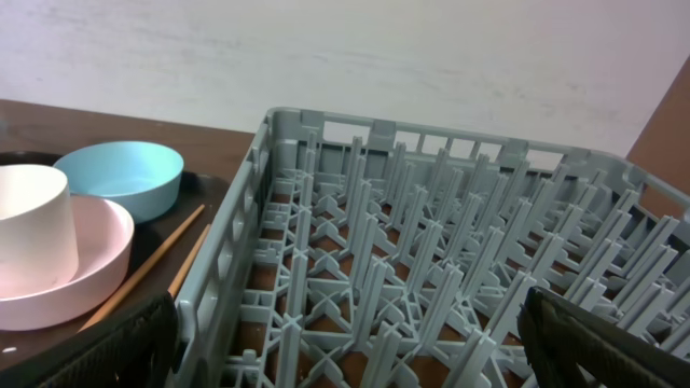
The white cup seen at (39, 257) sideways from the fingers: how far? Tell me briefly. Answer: My estimate is 20.7 centimeters to the left.
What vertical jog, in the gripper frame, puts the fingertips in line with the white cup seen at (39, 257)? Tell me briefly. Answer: It's 6.7 centimeters down.
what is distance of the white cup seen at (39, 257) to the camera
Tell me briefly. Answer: I'd say 23.6 centimeters.
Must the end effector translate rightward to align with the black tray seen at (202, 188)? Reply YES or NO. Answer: NO
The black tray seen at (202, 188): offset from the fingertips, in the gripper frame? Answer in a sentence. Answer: It's 17.3 centimeters to the left, 10.1 centimeters down and 31.7 centimeters forward.
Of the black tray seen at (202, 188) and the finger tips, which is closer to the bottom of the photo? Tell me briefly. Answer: The finger tips are closer to the bottom edge than the black tray seen at (202, 188).
